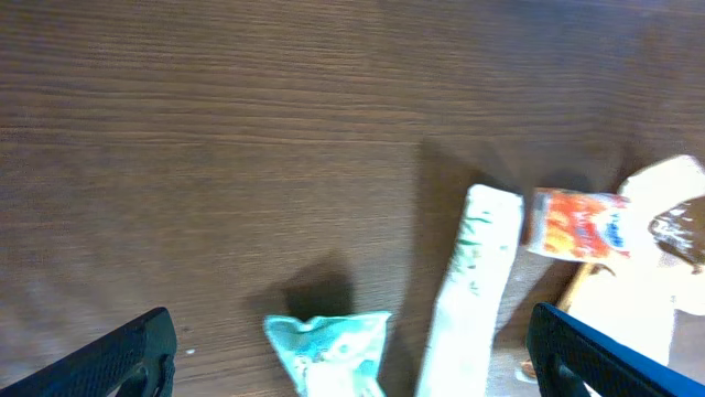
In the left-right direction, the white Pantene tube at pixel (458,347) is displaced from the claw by 0.076 m to the right.
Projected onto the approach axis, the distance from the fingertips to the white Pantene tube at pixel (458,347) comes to 0.112 m.
